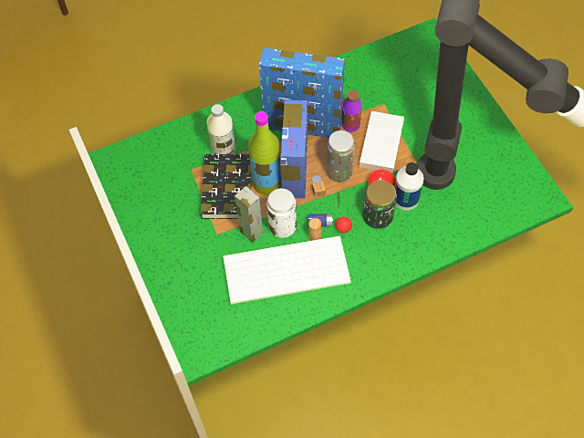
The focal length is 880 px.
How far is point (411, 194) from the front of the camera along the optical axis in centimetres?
222.8

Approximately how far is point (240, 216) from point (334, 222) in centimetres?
25.7

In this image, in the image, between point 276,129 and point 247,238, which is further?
point 276,129

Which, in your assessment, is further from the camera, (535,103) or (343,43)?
(343,43)

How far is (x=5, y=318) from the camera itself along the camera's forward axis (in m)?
3.173

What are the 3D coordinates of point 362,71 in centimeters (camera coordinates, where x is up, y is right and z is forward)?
(41.9, 20.1, 251.7)

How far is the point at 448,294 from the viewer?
318.7 cm

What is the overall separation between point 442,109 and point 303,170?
14.75 inches

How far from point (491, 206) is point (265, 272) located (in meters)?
0.613

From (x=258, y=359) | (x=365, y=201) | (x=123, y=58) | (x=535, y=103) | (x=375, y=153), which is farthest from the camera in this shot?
(x=123, y=58)

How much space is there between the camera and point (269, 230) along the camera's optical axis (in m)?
2.276

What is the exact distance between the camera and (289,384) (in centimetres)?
303.6

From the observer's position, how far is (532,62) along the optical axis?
6.028 ft

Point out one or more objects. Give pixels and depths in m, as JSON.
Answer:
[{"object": "jar", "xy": [379, 204], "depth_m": 2.167}]

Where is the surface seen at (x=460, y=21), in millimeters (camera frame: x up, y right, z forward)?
(396, 337, 1772)

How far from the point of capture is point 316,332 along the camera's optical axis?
3.126 meters

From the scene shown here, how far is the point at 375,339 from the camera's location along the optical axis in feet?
10.198

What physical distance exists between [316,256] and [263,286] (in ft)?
0.506
